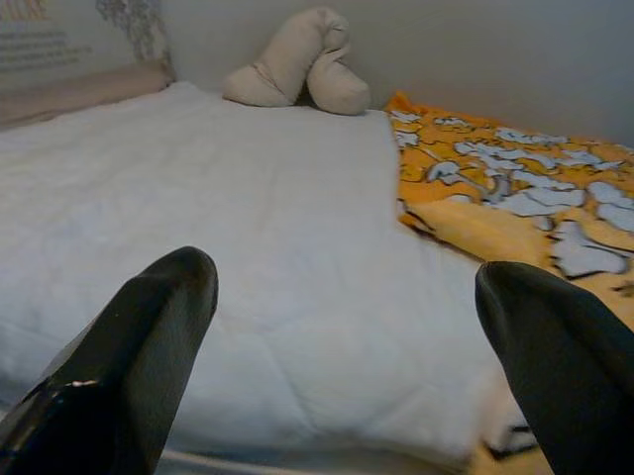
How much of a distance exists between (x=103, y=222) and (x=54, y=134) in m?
0.43

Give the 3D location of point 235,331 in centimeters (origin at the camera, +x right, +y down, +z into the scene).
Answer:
(-7.4, 8.8, 36.6)

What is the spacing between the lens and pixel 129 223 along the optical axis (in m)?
0.50

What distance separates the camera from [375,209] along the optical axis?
60.8 centimetres

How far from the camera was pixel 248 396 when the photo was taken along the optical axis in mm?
331

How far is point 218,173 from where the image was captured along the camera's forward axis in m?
0.68

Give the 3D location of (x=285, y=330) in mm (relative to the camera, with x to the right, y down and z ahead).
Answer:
(-29, 89, 372)

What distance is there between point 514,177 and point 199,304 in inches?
32.18

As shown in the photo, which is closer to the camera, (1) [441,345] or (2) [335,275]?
(1) [441,345]

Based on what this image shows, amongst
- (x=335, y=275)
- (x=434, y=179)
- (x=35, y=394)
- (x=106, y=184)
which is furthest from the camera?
(x=434, y=179)

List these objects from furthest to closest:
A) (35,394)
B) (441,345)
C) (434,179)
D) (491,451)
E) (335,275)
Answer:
(434,179)
(335,275)
(441,345)
(491,451)
(35,394)

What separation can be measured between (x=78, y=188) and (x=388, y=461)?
0.53 metres

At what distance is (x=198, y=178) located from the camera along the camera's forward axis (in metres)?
0.65

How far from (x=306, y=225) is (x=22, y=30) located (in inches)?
32.09

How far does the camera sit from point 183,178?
64.3 centimetres

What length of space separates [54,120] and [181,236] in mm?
607

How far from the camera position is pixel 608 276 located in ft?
1.38

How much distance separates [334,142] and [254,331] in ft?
2.02

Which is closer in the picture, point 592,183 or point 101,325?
point 101,325

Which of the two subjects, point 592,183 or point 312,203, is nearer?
point 312,203

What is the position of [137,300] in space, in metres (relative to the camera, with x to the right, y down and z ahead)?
(-0.031, 0.012, 0.070)

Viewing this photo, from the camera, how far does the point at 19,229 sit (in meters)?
0.47

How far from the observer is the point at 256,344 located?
35.8 cm
